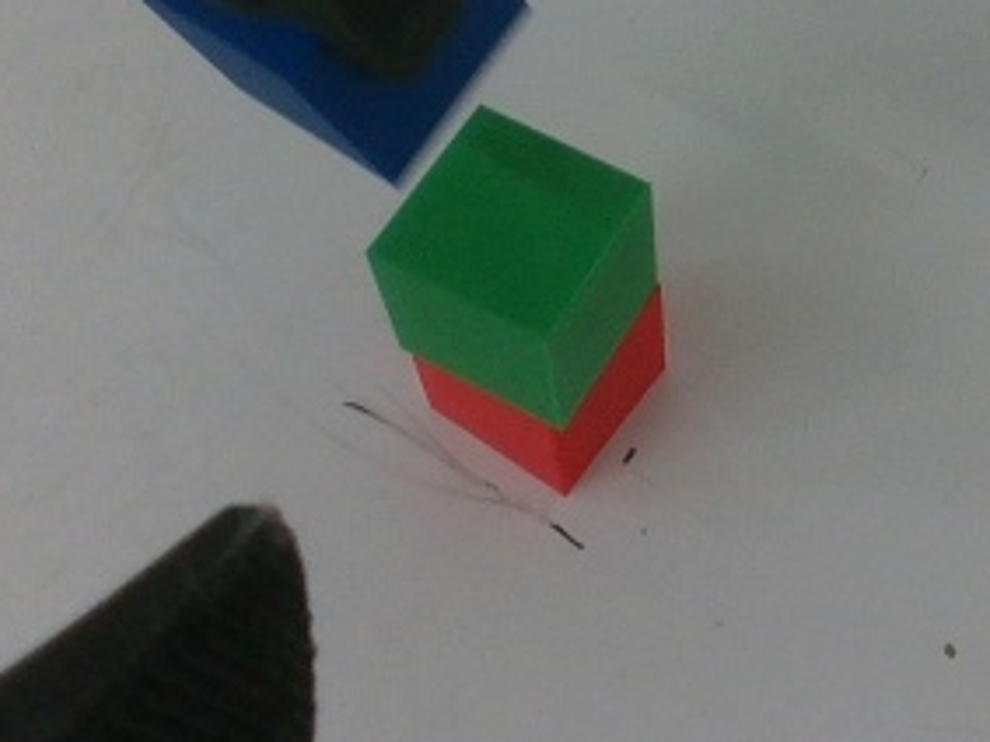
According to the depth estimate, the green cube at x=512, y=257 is 14.9 inches from the camera.
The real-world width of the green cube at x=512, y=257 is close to 2.7 inches.
